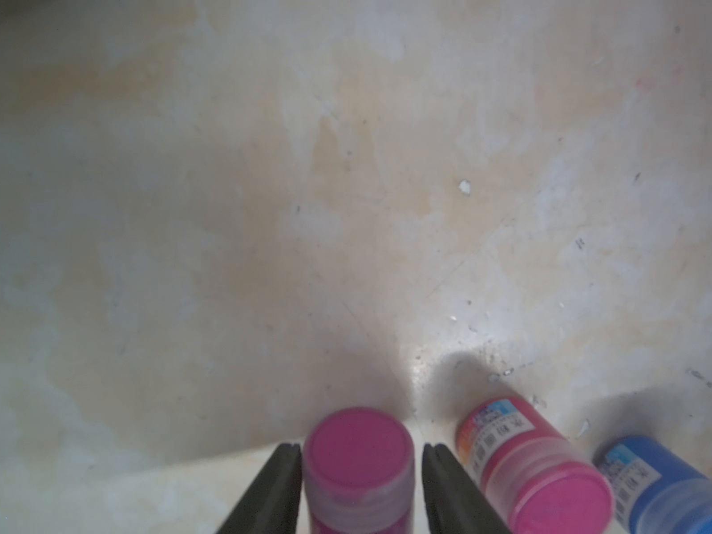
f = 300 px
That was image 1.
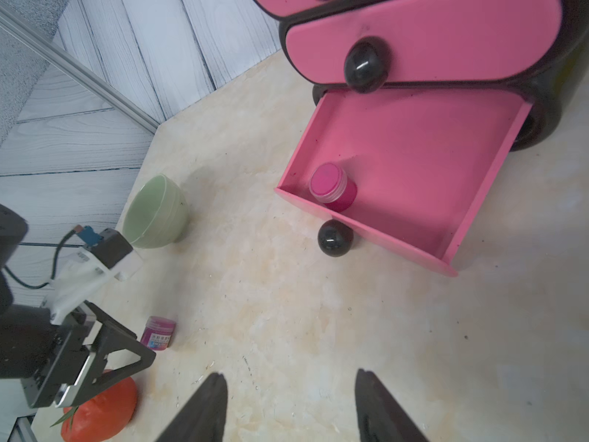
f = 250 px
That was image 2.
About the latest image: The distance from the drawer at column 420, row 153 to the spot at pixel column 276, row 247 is 6.4 inches.
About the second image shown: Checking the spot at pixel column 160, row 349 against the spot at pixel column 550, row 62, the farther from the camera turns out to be the spot at pixel column 160, row 349.
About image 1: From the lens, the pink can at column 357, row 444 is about 3.5 inches away.
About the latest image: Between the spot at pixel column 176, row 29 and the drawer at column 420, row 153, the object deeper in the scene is the spot at pixel column 176, row 29.
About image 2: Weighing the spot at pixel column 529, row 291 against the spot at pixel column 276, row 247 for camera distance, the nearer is the spot at pixel column 529, row 291.
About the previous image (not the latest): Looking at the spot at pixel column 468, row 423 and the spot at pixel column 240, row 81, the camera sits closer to the spot at pixel column 240, row 81.
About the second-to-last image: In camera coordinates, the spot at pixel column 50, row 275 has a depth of 3.2 inches.
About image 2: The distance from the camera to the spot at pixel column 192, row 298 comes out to 12.7 inches.
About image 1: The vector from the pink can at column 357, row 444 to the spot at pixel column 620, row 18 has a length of 5.4 inches.
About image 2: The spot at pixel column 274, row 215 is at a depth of 11.7 inches.
